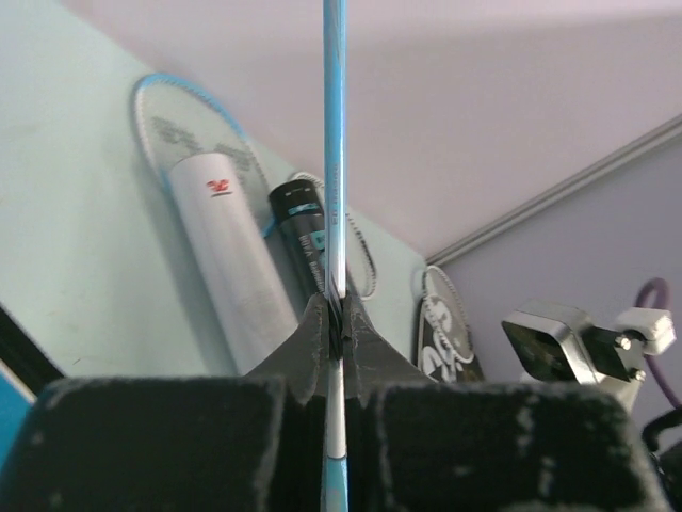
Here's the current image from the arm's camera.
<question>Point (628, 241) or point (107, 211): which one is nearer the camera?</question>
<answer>point (107, 211)</answer>
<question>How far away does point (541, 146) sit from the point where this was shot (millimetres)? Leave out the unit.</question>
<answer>800</answer>
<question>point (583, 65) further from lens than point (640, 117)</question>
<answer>no</answer>
